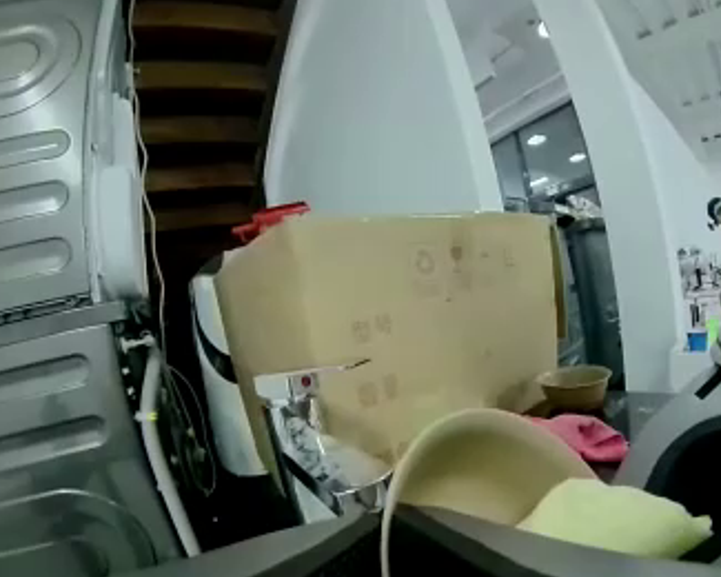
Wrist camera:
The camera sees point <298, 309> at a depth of 346 mm.
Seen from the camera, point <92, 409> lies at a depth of 406 mm.
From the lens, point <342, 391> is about 352 mm away.
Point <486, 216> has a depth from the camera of 489 mm.
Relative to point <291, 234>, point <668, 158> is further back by 2177 mm.
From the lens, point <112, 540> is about 373 mm away.
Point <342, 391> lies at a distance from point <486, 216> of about 338 mm.
